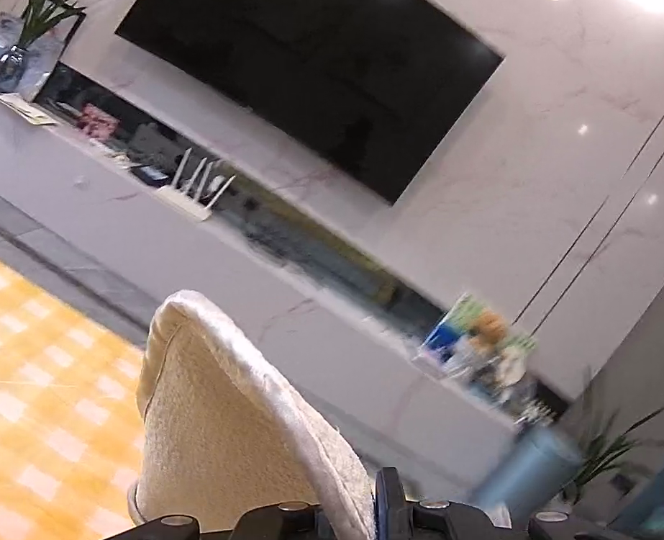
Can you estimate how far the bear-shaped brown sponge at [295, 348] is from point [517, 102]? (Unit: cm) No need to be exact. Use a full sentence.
This photo doesn't show any bear-shaped brown sponge.
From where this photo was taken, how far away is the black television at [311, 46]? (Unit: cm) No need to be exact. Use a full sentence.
The black television at [311, 46] has a depth from the camera of 163 centimetres.
